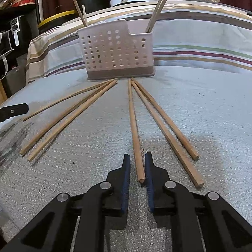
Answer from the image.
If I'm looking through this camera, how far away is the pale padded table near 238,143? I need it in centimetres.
12.0 cm.
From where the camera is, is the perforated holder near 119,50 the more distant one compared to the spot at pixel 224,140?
Yep.
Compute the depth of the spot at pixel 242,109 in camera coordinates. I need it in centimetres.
16.5 cm.
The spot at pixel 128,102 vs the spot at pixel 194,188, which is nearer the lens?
The spot at pixel 194,188.
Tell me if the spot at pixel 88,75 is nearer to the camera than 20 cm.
Nope.
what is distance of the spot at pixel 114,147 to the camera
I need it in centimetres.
15.1 cm.
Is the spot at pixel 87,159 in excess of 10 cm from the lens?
Yep.
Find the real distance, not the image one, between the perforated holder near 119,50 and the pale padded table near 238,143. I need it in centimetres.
29.8 cm.
